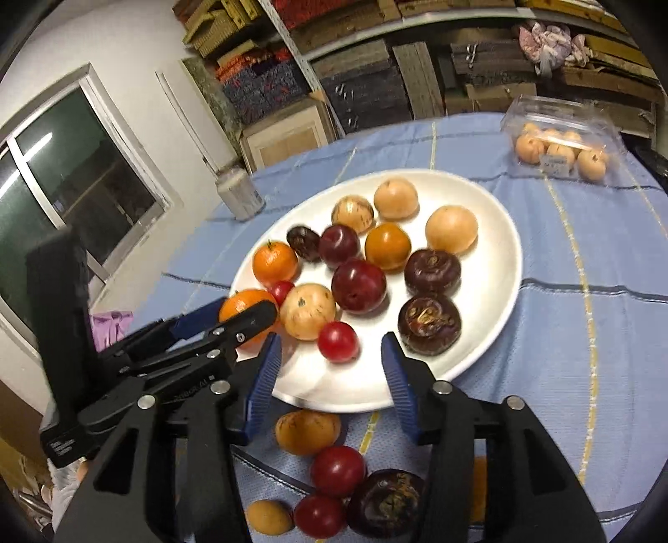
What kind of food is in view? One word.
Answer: Produce
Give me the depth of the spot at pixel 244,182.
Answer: Around 42 centimetres.
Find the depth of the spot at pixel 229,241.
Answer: Looks like 43 centimetres.
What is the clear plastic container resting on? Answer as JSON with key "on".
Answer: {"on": "blue cloth"}
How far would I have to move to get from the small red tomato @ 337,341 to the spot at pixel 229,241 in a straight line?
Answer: Looks like 34 centimetres.
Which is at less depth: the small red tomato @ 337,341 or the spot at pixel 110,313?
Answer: That's the small red tomato @ 337,341.
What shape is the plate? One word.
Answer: Round
